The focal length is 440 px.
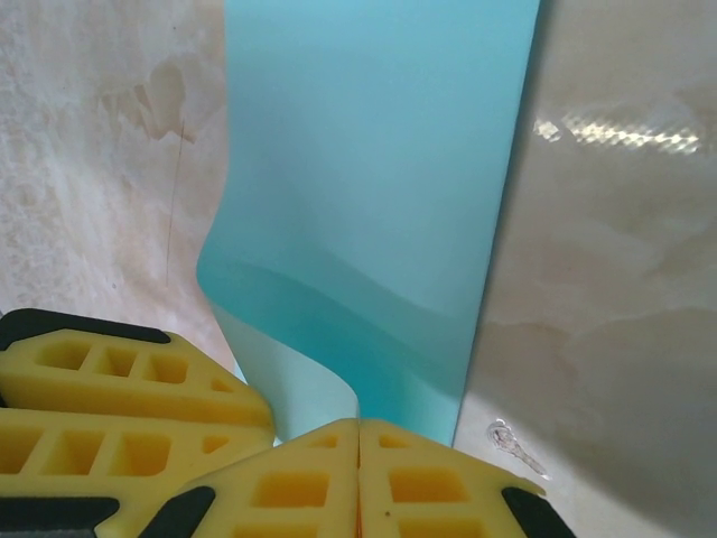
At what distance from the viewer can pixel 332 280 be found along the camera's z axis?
0.399 feet

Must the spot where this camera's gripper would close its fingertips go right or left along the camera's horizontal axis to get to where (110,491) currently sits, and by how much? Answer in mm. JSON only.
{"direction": "left", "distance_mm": 50}

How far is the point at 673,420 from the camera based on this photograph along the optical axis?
75 millimetres

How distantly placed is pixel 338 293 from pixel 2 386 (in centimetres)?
8.0

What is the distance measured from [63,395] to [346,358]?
0.228 ft

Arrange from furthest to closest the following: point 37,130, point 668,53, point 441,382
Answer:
point 37,130
point 441,382
point 668,53

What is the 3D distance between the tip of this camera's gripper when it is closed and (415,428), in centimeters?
2.6

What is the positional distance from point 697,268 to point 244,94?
118 mm

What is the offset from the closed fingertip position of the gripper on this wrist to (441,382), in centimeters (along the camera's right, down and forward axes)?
(1.9, -0.9, 1.3)

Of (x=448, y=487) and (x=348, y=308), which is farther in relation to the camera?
(x=348, y=308)

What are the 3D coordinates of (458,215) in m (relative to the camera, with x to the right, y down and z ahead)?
(0.021, -0.012, 0.093)

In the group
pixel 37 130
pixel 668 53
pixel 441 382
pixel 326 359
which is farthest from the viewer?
pixel 37 130

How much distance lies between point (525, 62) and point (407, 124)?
0.089ft

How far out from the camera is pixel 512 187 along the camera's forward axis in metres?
0.084

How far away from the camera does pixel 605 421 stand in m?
0.083

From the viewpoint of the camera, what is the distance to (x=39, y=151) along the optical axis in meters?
0.276

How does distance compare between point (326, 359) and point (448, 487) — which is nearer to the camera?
point (448, 487)

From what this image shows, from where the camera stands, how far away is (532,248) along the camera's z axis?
0.277 ft

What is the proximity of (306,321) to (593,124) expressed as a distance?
90 mm

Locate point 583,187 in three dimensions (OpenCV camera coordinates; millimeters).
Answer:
(39, -15, 76)

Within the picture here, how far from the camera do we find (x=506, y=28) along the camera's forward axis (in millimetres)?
78

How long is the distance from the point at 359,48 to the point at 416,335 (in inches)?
2.68

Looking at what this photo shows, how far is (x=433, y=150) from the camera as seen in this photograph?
0.307 ft

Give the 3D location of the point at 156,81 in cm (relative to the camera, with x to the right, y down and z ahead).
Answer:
(-7.5, -7.1, 16.1)

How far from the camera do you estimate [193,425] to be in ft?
0.353

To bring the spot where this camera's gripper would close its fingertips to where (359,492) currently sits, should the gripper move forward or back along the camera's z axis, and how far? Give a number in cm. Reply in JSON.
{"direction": "back", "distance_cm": 2.9}
